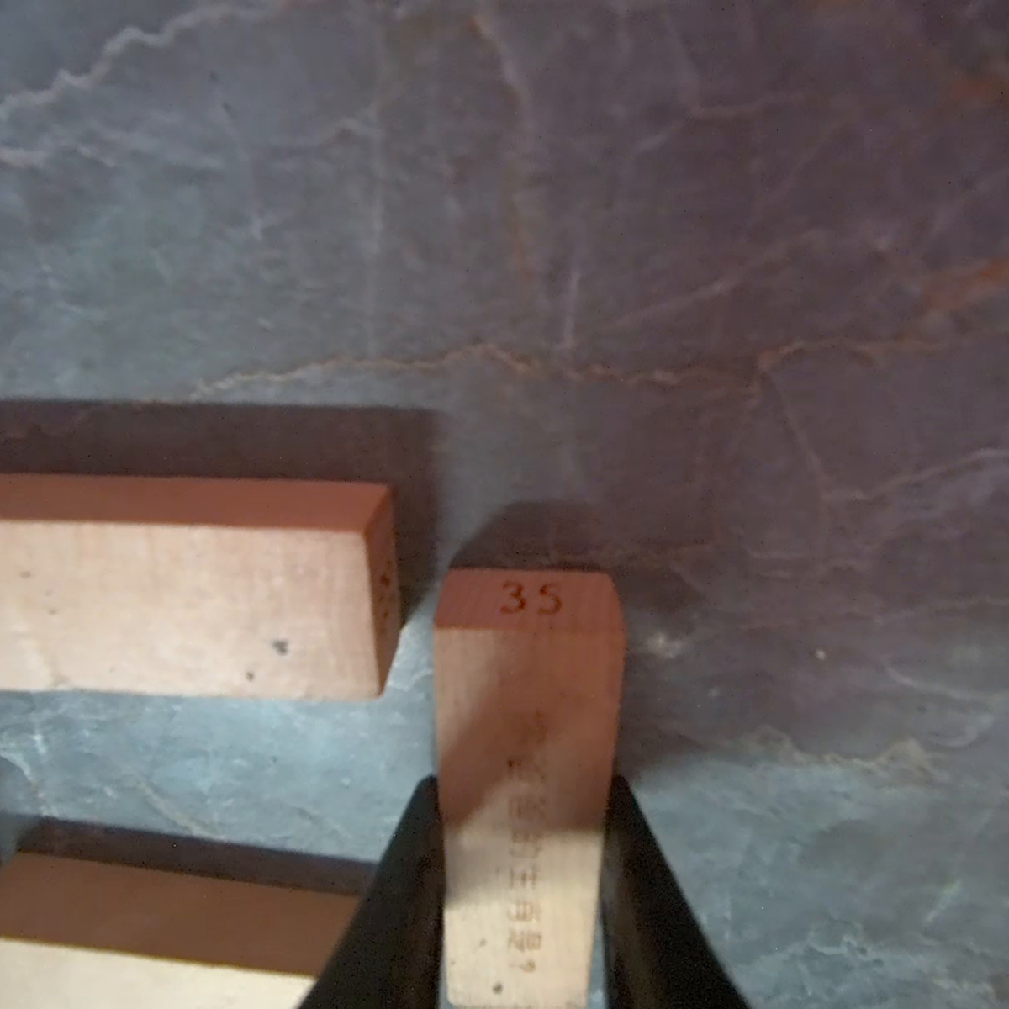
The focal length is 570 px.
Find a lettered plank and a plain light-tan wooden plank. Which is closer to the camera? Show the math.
Lettered plank: at (525, 628), depth: about 7.3 cm
Plain light-tan wooden plank: at (76, 933), depth: about 9.9 cm
Compare the depths: 7.3 < 9.9
Answer: lettered plank
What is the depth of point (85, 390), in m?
0.077
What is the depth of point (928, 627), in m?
0.087
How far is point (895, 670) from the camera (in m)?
0.090
